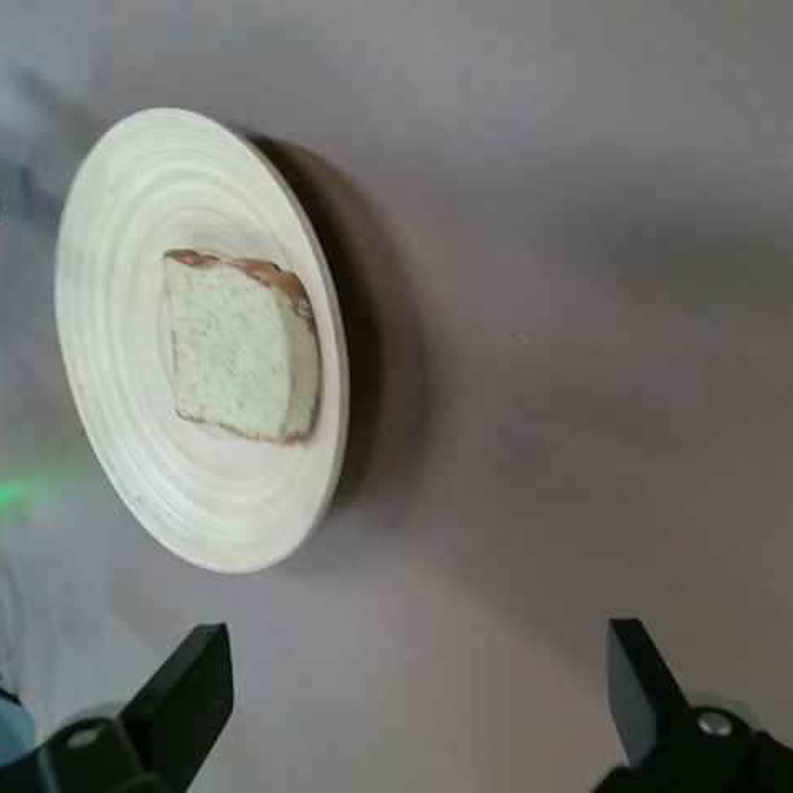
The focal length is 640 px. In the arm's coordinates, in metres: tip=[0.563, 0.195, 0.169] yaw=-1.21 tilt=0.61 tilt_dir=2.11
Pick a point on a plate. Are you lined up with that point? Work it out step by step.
Plate: pixel (146, 182)
Where the gripper would land if lowered vertically: (639, 459)
Offset right in the picture ~ -0.327 m
Offset up in the picture ~ 0.146 m
Picture right, in the arm's axes = (cos(yaw), sin(yaw)) = (cos(-1.21), sin(-1.21)) = (0.353, -0.936)
Picture up, in the arm's axes = (-sin(yaw), cos(yaw)) = (0.936, 0.353)
Move = offset right * picture right + offset up * picture up = -0.327 * (0.353, -0.936) + 0.146 * (0.936, 0.353) = (0.021, 0.358) m
New position = tip + move = (0.563, 0.195) + (0.021, 0.358) = (0.584, 0.553) m
Length of the move = sqrt(0.021**2 + 0.358**2) = 0.359 m
Lined up (within 0.02 m)? 0.359 >= 0.02, so no
